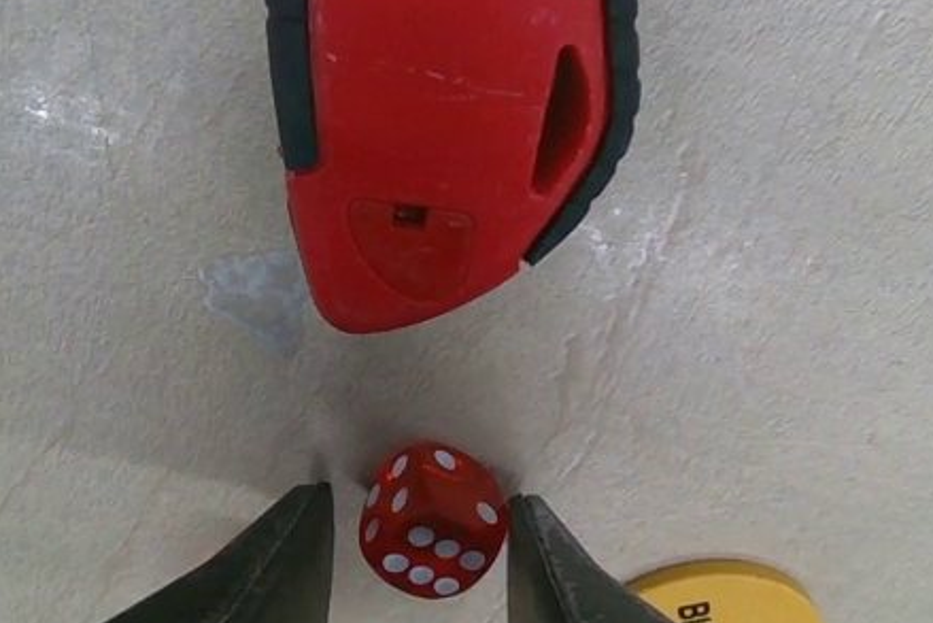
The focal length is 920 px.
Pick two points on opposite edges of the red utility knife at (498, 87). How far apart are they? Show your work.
Physical size ~ 3.8 cm
Edge pixels: (273, 87), (636, 87)
Size in pixels = 636 - 273 = 363 px
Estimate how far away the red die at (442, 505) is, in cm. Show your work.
Physical size ~ 2.4 cm
Edge pixels: (400, 590), (467, 456)
Size in pixels = sqrt((467 - 400)**2 + (590 - 456)**2) = 150 px
Depth = focal length * physical size / size in pixels = 920 * 2.4 / 150 = 14.7 cm
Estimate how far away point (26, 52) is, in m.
0.111
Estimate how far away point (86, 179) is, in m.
0.120
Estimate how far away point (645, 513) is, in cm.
16.0
